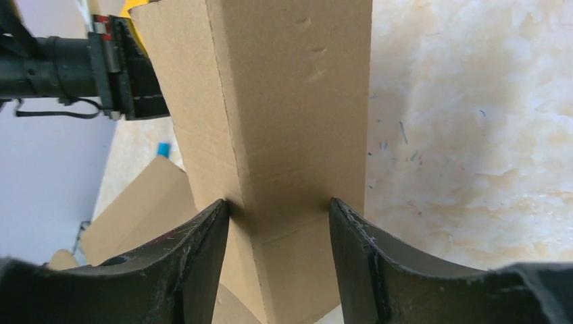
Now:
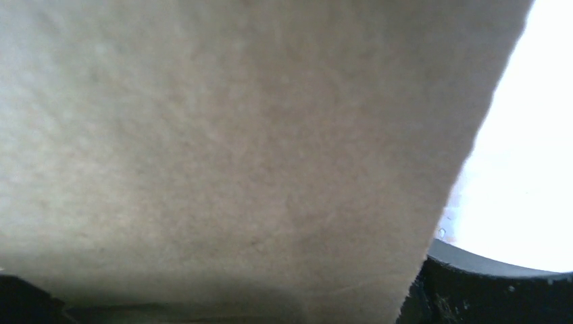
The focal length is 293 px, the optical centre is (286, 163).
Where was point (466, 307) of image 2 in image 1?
on the gripper
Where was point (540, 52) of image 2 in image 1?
[543, 85]
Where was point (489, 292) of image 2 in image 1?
on the gripper
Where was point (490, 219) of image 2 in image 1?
[489, 229]
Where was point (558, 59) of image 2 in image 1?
[558, 93]
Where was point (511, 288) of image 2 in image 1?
on the gripper
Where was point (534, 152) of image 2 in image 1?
[530, 176]
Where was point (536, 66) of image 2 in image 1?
[539, 98]
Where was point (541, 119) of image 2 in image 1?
[538, 147]
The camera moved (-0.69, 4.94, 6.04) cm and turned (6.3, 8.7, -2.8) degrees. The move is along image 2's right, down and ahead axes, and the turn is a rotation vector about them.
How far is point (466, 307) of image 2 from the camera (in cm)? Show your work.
In image 1: it moves with the camera, so can't triangulate
Depth by eye ≈ 5.8 cm
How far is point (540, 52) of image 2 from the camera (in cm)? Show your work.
In image 1: (543, 85)
Lens distortion: small
Without the rotation = (543, 85) rotated by (-6.3, -8.7, 2.8) degrees = (471, 135)
Shift in y = 135 − 52 = 83 px
Pixels from centre = 135 − 163 = -28 px
Depth = (focal length × move down − pixels from centre × move ahead) ÷ shift = (293 × 4.94 − (-28) × 6.04) ÷ 83 = (1447.42 − (-169.12)) ÷ 83 = 1616.54 ÷ 83 = 19.5 cm
